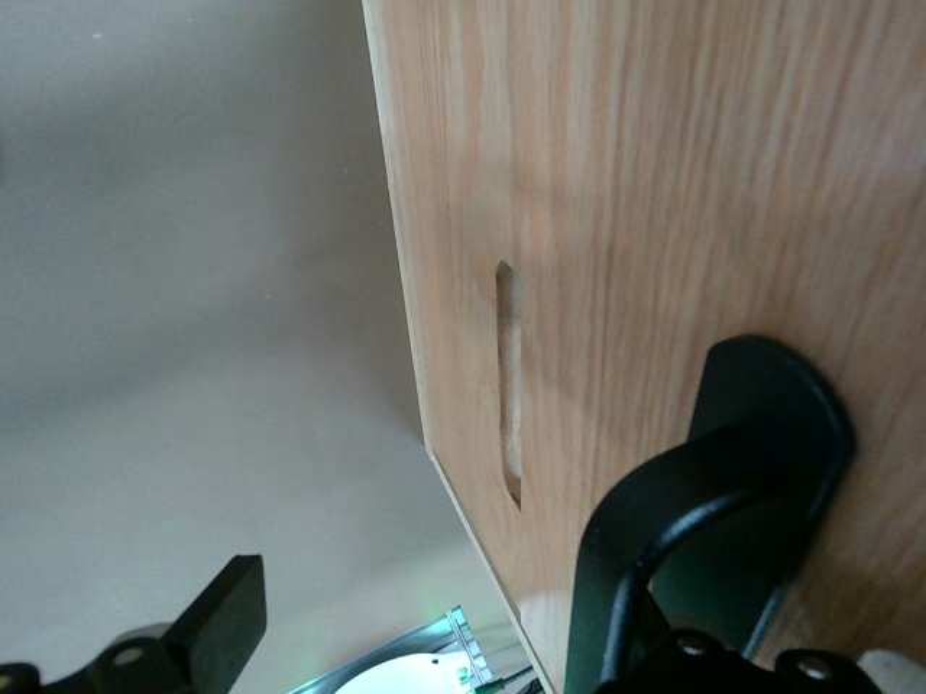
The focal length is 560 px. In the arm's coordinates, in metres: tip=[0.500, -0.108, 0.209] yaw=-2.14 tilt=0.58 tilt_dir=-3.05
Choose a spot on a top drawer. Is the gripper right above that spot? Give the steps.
Top drawer: at (680, 217)
Going straight down, the gripper lands at: (306, 254)
Error right in the picture: about 0.051 m
Error up in the picture: about 0.096 m
Picture right, in the arm's axes = (cos(yaw), sin(yaw)) = (cos(-2.14), sin(-2.14)) = (-0.539, -0.842)
Picture up, in the arm's axes = (-sin(yaw), cos(yaw)) = (0.842, -0.539)
Move = error right * picture right + error up * picture up = 0.051 * (-0.539, -0.842) + 0.096 * (0.842, -0.539) = (0.053, -0.095) m
Target = tip + move = (0.500, -0.108) + (0.053, -0.095) = (0.553, -0.203) m
Distance to move = sqrt(0.053^2 + (-0.095)^2) = 0.109 m
Lined up (within 0.02 m)? 0.109 >= 0.02, so no
